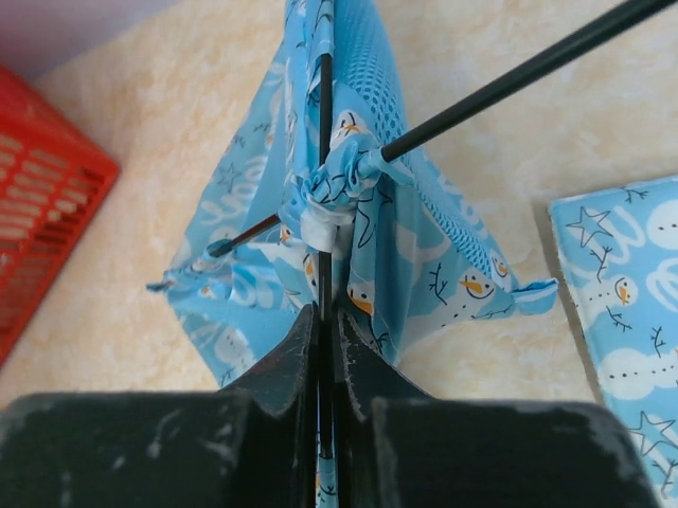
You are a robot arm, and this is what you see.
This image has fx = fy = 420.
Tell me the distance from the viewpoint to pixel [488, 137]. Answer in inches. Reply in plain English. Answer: I'd say 13.7 inches.
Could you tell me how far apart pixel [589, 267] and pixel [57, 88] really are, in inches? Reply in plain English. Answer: 25.8 inches
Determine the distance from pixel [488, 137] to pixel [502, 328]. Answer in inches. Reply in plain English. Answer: Approximately 6.3 inches.
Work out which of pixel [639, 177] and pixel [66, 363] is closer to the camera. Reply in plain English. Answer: Pixel [639, 177] is nearer.
